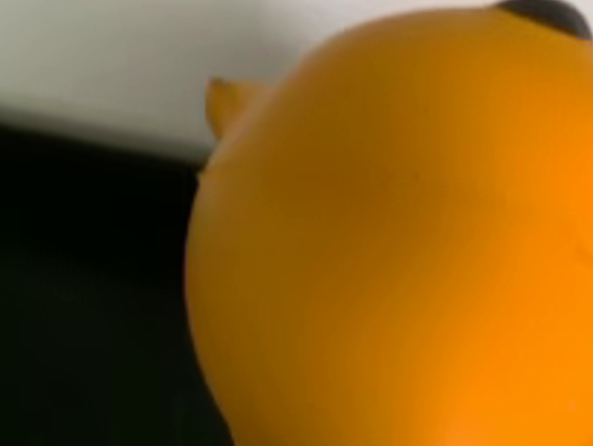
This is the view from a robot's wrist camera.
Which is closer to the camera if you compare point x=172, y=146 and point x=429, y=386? Point x=429, y=386, I think.
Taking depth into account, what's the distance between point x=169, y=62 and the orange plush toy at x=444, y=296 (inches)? 7.3 in or so.
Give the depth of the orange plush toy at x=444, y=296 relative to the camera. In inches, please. I'd say 3.0 in.
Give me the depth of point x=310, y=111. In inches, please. It's roughly 3.5 in from the lens.
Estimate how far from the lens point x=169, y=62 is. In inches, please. 9.8 in.
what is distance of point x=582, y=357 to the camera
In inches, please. That's 3.1 in.
